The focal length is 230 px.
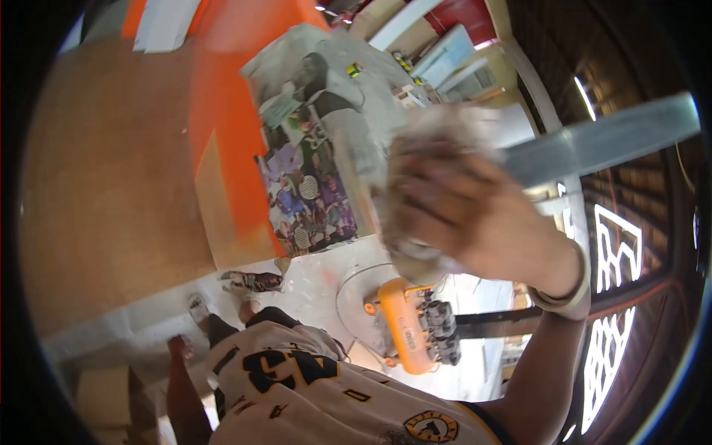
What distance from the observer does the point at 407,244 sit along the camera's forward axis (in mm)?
211

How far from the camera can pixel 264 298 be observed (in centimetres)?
121.3

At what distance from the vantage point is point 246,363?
0.341 m

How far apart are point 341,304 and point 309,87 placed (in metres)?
1.593

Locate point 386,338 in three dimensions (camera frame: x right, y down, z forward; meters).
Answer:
(0.201, 1.115, 1.929)

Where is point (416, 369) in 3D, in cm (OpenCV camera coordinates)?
(44.0, 128.1, 161.0)

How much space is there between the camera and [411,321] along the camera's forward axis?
5.234 ft

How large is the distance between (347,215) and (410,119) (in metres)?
0.170

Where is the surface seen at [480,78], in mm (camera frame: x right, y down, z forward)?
(3490, -4291, 5304)

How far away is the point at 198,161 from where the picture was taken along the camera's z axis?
2.960 feet

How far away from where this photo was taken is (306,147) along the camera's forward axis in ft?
1.131

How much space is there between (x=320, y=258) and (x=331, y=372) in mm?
1324

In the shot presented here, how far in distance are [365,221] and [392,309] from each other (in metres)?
1.538

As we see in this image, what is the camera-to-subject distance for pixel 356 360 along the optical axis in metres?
1.491

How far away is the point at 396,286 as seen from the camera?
166.2cm

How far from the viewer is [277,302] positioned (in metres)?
1.247
